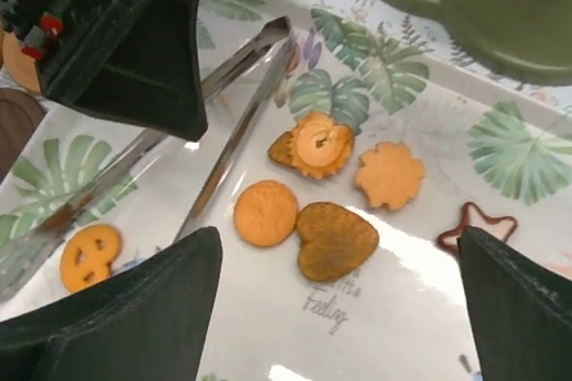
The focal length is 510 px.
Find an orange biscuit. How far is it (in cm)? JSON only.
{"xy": [268, 204], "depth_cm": 32.6}
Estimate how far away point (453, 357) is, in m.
0.30
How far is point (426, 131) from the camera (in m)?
0.34
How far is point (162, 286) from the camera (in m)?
0.10
